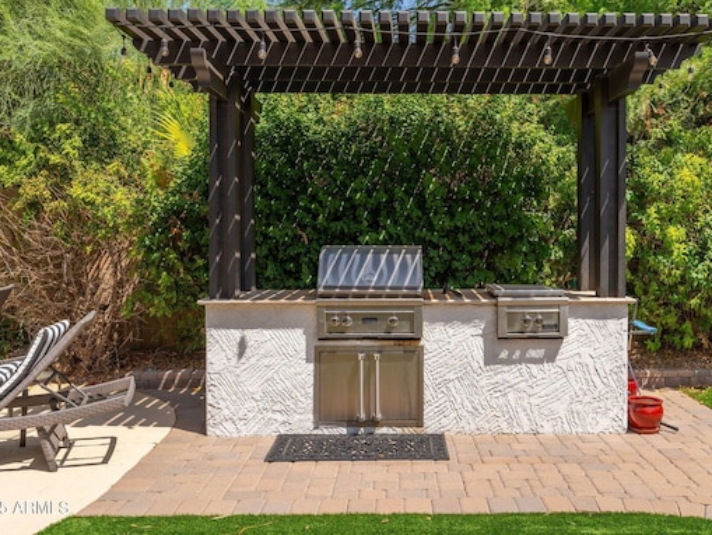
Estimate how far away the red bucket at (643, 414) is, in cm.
539.5
